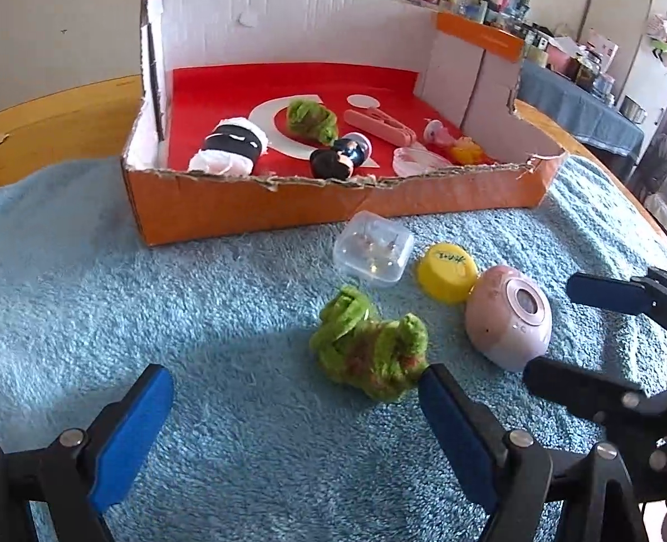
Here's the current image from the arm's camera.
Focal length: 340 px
<question>Can you tell me whether the point at [539, 196] or the point at [276, 443] is closer to the camera?
(A) the point at [539, 196]
(B) the point at [276, 443]</question>
<answer>B</answer>
<question>How much farther off is the point at [247, 23] than the point at [386, 272]?
(A) 0.045 meters
(B) 0.090 meters</question>
<answer>B</answer>
<question>From this vantage point, how far off is the point at [526, 428]?
(A) 0.418 meters
(B) 0.119 meters
(C) 0.223 meters
(D) 0.063 meters</question>
<answer>B</answer>
<question>Am I right that the point at [437, 101] is closer to the camera than the point at [187, 65], or not?
(A) No
(B) Yes</question>
<answer>A</answer>
<question>how far apart the point at [276, 443] and the point at [247, 23]
(A) 0.088 meters
(B) 0.322 meters
(C) 0.168 meters
(D) 0.618 meters</question>
<answer>B</answer>
